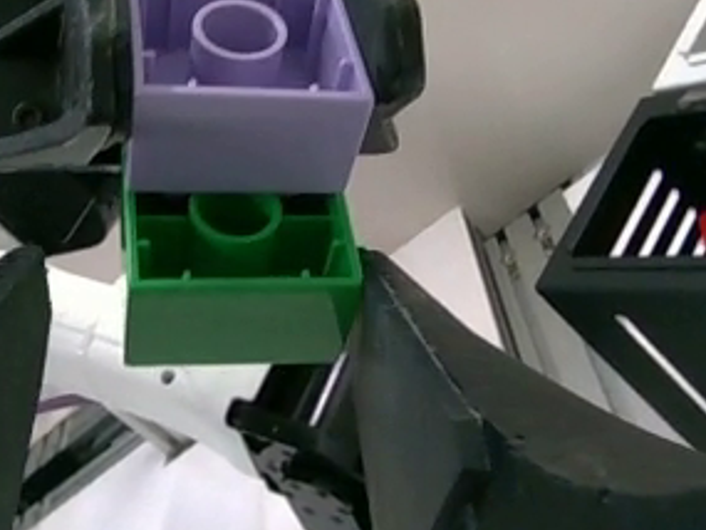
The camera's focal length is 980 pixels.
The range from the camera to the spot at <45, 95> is 18.1 cm.
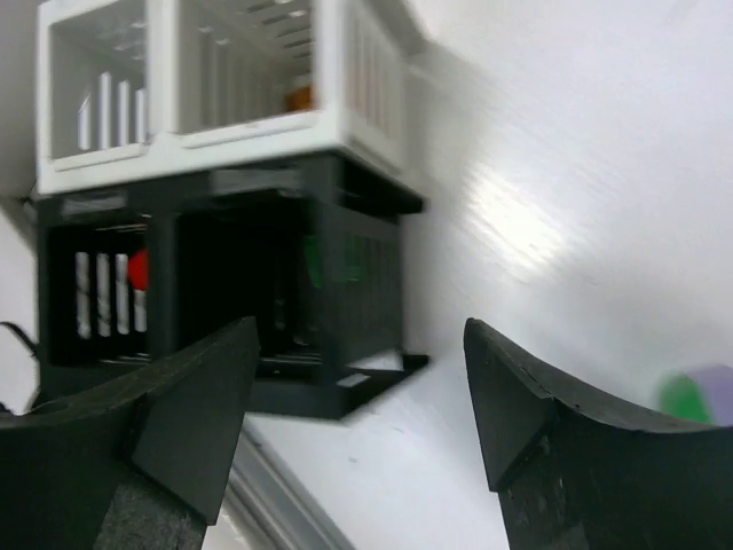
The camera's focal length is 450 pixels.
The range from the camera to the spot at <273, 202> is 19.2 cm.
